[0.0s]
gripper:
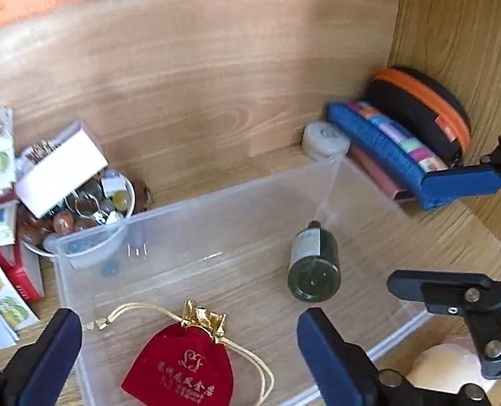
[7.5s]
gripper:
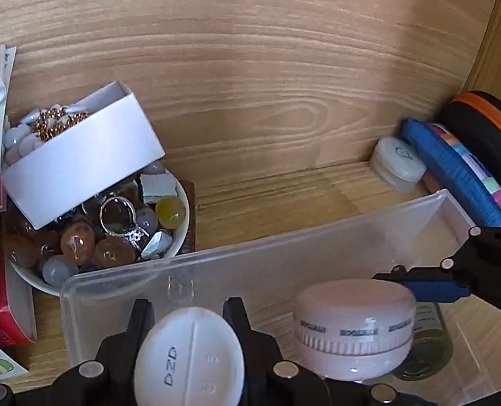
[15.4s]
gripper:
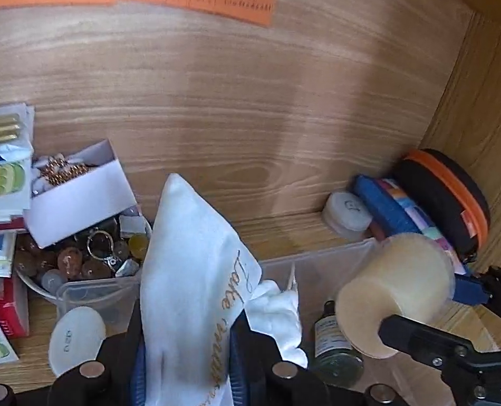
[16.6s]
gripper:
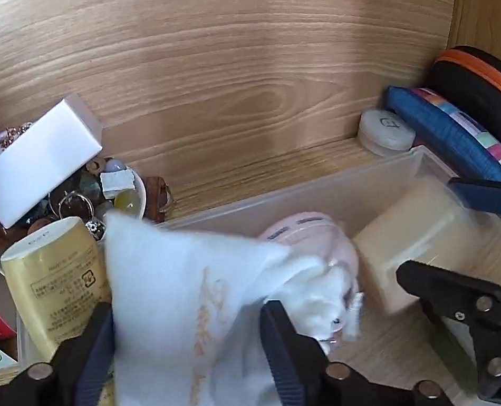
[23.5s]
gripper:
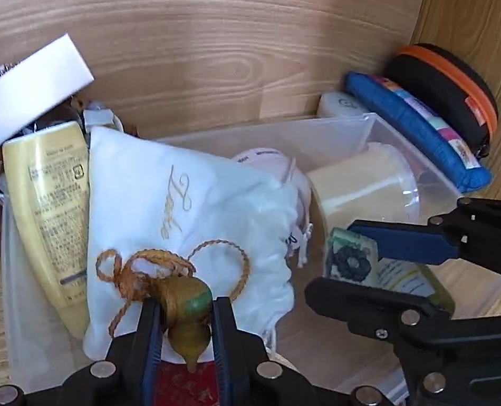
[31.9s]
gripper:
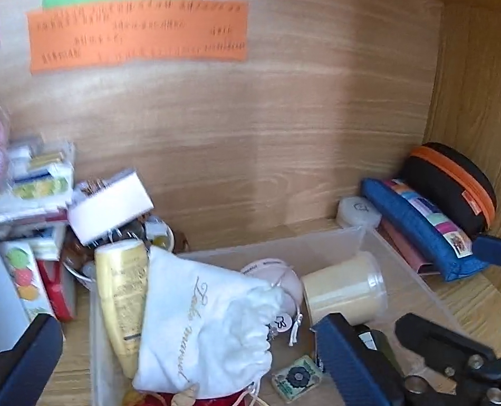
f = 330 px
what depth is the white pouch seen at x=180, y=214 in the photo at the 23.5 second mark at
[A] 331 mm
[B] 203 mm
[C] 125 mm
C
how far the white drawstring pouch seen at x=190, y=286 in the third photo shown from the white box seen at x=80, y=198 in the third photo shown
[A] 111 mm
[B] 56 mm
A
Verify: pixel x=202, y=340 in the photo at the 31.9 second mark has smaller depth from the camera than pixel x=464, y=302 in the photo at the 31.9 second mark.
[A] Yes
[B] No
A
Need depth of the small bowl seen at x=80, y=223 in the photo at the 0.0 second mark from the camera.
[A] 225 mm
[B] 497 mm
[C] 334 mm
A
